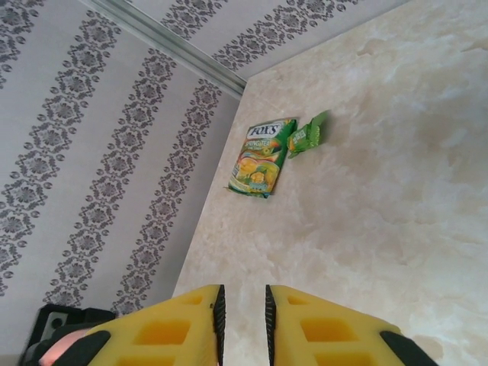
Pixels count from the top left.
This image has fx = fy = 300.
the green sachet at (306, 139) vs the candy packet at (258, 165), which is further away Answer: the candy packet
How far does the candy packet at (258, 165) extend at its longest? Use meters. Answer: 0.149 meters
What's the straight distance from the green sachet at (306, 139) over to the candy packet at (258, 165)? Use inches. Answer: 4.4 inches
